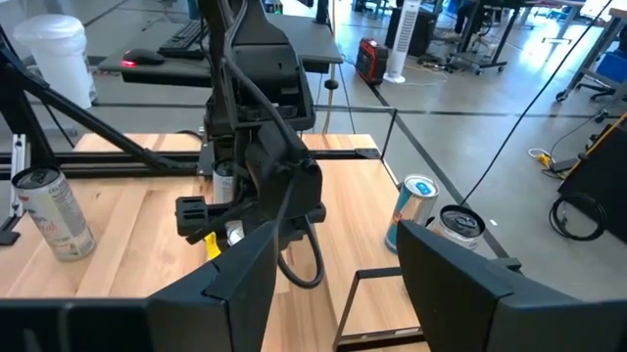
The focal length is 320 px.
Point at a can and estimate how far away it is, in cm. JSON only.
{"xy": [40, 184], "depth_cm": 42.5}
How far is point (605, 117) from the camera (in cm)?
333.9
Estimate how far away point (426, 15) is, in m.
4.171
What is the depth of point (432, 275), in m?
0.081
